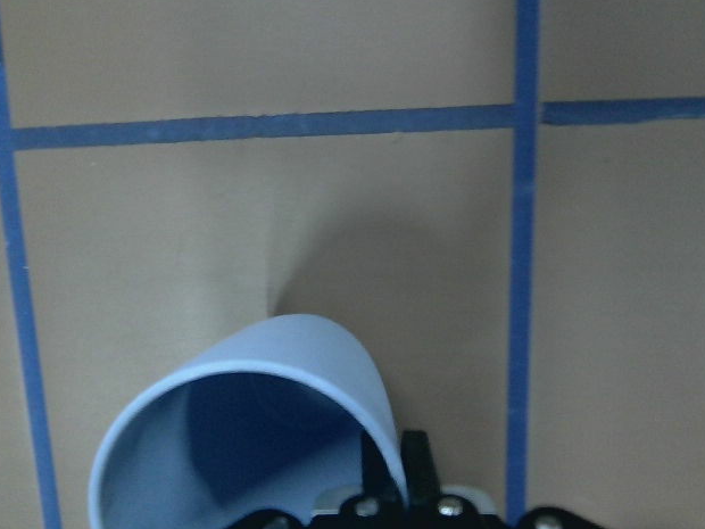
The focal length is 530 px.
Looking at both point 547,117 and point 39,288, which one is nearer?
point 547,117

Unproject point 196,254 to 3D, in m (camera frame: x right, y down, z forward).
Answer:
(-0.073, -0.005, 0.247)

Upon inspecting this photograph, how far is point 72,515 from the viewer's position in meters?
0.274

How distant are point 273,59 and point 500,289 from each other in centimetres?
14.4

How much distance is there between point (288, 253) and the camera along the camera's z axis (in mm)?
244

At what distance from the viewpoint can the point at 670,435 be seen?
0.245 meters

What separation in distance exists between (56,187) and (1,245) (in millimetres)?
41

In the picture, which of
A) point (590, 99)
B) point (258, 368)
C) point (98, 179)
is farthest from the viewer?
point (98, 179)

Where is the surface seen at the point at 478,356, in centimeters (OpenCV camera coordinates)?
(5.9, 4.3, 24.5)

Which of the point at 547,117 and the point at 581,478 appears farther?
the point at 581,478

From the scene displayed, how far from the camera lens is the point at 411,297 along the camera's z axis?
0.798 feet

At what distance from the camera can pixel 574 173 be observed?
0.229 meters

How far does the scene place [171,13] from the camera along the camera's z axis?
231 mm

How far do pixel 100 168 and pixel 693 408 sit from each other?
297 millimetres

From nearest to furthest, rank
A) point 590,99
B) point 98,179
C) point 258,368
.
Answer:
point 258,368 < point 590,99 < point 98,179

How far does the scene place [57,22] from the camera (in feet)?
0.771

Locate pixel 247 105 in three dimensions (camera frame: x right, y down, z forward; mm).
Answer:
(-47, -71, 234)

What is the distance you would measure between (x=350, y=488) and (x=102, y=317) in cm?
17.3

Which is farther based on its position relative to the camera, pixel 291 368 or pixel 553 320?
pixel 553 320

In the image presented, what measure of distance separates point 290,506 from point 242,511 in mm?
19

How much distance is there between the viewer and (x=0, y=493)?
0.275m

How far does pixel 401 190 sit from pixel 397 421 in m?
0.110

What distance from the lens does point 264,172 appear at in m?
0.239
